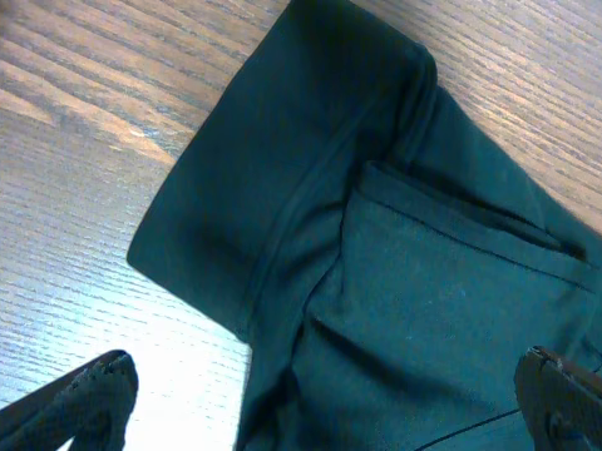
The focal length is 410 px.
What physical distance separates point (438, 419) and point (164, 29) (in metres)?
0.26

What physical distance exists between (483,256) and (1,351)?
0.26m

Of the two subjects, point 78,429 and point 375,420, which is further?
point 375,420

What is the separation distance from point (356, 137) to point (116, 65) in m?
0.13

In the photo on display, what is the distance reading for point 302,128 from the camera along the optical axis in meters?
0.22

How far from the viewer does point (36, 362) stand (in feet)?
0.66

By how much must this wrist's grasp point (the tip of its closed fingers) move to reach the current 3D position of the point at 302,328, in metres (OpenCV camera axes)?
(-0.004, 0.022, 0.127)

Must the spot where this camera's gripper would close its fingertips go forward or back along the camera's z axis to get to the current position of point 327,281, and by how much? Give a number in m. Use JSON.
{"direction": "forward", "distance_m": 0.129}

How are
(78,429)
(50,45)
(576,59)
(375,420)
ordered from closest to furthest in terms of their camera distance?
(78,429) → (50,45) → (375,420) → (576,59)

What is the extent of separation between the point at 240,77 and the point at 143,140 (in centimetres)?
5.9

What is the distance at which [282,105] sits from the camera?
219mm

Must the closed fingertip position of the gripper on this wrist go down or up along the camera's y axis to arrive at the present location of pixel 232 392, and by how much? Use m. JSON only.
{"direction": "down", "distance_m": 0.054}

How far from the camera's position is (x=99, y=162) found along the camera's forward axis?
20.5 centimetres

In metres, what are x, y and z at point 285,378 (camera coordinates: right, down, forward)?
(-0.008, 0.083, 0.220)

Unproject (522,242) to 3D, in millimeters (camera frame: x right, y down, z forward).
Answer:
(137, 10, 242)

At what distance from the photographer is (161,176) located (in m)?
0.21

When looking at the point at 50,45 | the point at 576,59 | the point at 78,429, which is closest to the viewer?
the point at 78,429

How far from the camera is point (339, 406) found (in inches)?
8.83

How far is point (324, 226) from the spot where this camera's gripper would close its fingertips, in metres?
0.13

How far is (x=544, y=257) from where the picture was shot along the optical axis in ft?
0.80

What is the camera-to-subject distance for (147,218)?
0.21 metres

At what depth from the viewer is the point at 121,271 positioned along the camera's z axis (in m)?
0.21

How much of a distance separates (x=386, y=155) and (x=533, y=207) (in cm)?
10.1

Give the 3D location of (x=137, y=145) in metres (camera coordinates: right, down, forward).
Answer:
(-0.081, -0.040, 0.207)

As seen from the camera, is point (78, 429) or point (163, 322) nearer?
point (78, 429)

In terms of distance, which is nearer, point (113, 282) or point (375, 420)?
point (113, 282)

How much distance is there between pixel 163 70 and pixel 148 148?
0.04 m
